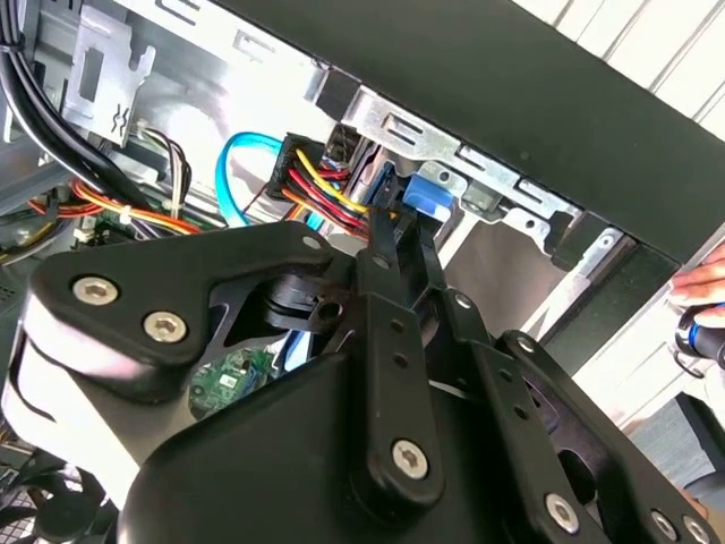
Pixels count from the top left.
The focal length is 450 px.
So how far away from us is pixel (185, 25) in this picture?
The estimated depth of pixel (185, 25) from the camera is 119mm.

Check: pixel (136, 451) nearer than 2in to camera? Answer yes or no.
no

